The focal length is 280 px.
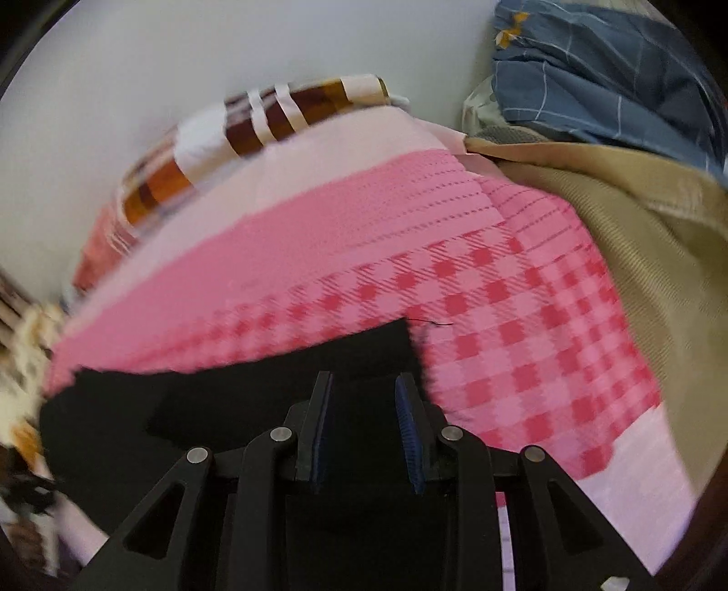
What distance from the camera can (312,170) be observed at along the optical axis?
303mm

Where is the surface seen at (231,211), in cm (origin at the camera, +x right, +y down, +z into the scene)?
(-17.4, -12.8, 32.5)

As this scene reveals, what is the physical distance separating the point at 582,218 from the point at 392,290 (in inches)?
7.89

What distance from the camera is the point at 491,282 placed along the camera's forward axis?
15.2cm

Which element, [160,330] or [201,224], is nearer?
[160,330]

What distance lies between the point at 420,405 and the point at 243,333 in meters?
0.16

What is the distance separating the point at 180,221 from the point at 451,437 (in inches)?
20.13

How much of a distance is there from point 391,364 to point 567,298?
0.546 ft

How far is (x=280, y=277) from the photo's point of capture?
21.9cm

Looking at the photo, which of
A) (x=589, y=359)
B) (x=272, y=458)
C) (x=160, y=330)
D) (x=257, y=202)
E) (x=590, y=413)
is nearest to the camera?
(x=272, y=458)

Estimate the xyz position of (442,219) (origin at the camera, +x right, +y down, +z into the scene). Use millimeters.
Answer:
(58, -65, 191)

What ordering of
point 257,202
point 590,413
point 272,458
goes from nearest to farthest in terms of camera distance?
point 272,458, point 590,413, point 257,202

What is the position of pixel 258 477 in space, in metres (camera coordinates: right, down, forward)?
(-0.027, 0.043, 0.058)

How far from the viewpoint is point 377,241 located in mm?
202

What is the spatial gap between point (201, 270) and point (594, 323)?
0.39 metres

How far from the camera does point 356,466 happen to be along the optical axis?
12.3 centimetres

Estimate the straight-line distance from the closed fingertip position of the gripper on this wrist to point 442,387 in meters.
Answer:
0.04

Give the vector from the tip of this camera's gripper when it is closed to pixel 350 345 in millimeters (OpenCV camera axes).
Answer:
(-9, -15, 33)

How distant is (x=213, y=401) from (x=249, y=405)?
3.4cm

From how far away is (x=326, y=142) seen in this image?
33.6 cm

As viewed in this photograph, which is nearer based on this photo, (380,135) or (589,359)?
(589,359)

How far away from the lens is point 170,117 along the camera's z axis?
1.266 feet

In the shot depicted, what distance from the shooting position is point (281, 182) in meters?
0.31

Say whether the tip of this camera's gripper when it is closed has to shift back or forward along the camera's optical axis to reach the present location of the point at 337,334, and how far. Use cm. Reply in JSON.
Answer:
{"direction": "forward", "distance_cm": 4.4}

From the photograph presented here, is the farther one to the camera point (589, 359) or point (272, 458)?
point (589, 359)

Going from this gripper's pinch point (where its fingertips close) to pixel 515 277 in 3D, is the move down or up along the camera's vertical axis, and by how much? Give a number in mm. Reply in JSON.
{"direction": "up", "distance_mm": 55}

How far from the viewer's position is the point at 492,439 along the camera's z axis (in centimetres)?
11.2
